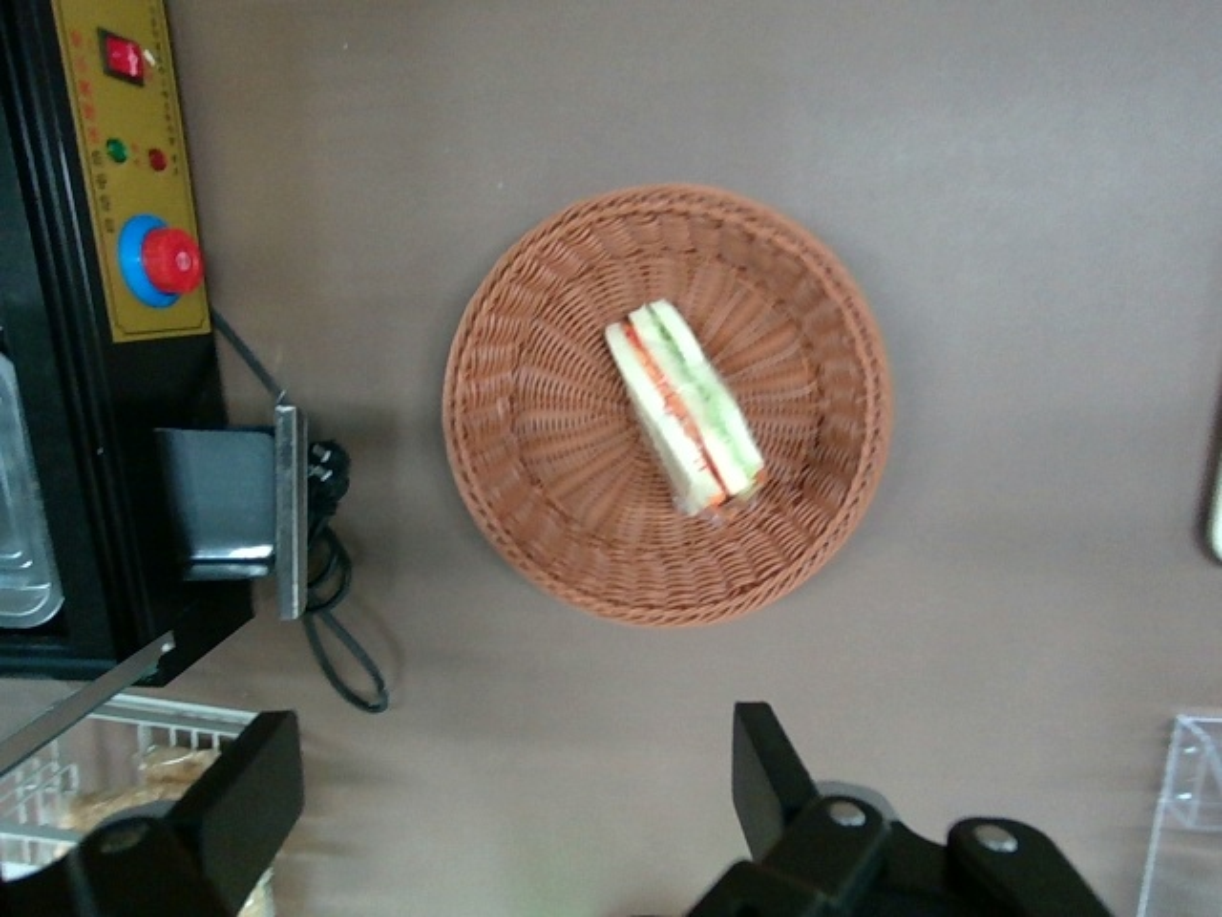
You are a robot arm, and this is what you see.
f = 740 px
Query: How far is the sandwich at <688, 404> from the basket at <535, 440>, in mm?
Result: 141mm
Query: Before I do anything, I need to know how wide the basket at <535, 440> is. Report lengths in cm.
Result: 29.0cm
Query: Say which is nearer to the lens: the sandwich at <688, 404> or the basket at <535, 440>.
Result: the sandwich
